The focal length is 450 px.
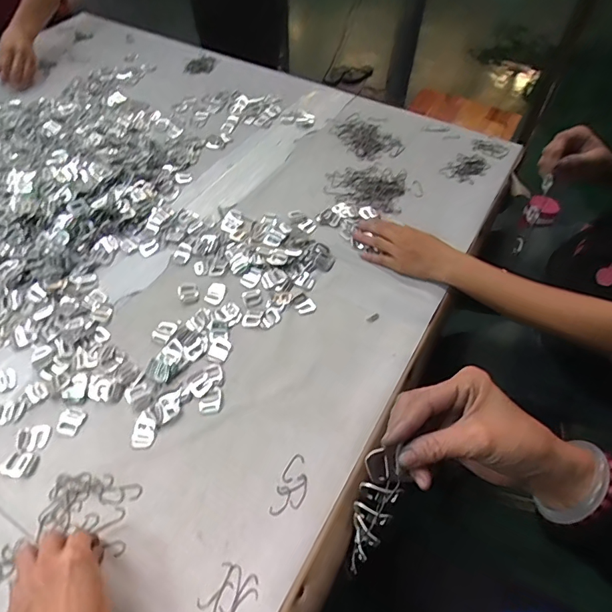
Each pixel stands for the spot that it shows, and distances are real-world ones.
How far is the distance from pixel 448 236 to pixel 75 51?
40.05 inches

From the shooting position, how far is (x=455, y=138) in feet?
3.02

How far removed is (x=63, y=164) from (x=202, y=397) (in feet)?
1.54

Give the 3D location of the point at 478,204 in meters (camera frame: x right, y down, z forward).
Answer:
(0.323, -0.192, 0.849)

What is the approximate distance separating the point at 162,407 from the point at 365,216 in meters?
0.44

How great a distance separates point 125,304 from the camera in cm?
64.1

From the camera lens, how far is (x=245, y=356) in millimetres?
584

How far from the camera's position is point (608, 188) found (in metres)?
0.68

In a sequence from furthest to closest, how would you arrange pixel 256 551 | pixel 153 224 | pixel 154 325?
pixel 153 224, pixel 154 325, pixel 256 551

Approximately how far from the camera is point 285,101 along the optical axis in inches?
38.01

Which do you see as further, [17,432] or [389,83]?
[389,83]

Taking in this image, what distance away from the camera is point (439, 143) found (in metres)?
0.95

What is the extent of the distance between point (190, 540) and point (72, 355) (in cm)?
28.3

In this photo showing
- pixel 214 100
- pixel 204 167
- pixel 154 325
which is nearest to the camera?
pixel 154 325

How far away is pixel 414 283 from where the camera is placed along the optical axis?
672mm

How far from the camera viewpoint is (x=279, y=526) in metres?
0.46

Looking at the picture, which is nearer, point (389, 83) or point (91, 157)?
point (91, 157)

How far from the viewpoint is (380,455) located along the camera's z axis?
304 millimetres

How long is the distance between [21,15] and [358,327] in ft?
3.45

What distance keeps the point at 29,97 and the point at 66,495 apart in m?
0.91

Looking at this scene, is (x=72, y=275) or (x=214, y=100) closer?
(x=72, y=275)

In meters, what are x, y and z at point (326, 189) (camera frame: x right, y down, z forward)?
(0.036, -0.209, 0.809)

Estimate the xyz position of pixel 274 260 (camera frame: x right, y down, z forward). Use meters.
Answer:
(-0.047, -0.067, 0.675)
